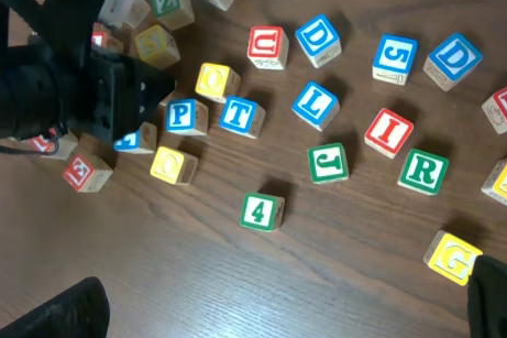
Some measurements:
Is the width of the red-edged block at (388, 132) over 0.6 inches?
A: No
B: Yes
B
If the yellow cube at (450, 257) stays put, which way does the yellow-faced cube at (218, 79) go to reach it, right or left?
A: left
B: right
B
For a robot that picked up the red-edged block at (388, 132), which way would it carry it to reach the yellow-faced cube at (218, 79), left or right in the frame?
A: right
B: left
B
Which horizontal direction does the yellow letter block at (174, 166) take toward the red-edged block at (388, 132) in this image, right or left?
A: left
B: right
B
